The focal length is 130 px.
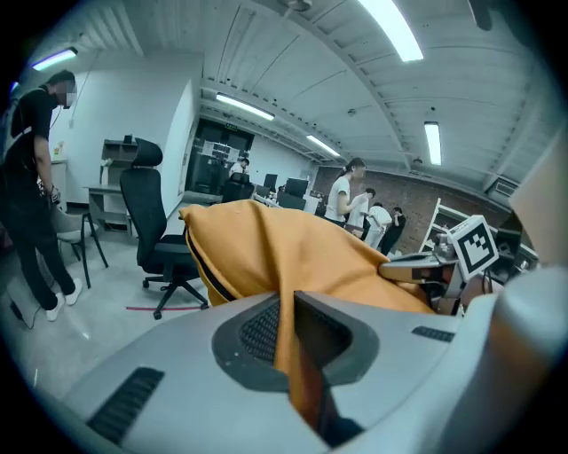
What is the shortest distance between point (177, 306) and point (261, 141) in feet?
16.141

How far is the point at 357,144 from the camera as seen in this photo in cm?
314.5

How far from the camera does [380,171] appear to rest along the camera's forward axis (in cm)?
342.4

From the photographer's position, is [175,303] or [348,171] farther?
[348,171]

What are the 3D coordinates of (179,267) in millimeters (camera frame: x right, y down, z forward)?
(-686, 259, 721)

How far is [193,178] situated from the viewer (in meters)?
3.626

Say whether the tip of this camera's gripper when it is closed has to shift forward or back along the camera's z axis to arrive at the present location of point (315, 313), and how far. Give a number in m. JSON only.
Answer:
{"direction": "back", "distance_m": 0.035}

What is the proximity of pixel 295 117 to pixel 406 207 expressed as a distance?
3701mm

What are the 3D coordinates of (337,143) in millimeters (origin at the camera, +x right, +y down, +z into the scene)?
(1550, -2526, 3501)

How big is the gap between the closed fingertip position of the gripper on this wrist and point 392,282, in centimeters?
17.0

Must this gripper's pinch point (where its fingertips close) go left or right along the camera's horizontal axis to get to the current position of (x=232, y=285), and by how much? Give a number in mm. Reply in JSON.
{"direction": "left", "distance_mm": 54}

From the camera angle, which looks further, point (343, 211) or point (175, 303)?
point (343, 211)

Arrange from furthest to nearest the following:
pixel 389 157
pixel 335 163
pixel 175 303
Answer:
pixel 335 163 → pixel 389 157 → pixel 175 303

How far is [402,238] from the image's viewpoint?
9.702 ft

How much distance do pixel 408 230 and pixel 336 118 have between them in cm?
328.7

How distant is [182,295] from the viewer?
3.096 feet

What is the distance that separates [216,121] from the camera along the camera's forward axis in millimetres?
3252

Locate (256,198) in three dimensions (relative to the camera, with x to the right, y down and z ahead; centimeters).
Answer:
(-72.2, -73.2, 328.0)

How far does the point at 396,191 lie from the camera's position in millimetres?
3142

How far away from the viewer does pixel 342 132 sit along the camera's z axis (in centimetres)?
279.8

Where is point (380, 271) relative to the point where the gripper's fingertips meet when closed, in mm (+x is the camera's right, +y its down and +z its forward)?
(143, 18, 75)

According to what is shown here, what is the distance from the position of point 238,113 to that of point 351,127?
2897 mm

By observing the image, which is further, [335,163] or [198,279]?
[335,163]

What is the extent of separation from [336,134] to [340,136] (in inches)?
4.22

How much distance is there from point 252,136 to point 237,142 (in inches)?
22.30

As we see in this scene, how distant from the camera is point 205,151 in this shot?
3511 millimetres

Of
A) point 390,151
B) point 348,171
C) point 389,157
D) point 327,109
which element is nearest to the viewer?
point 348,171
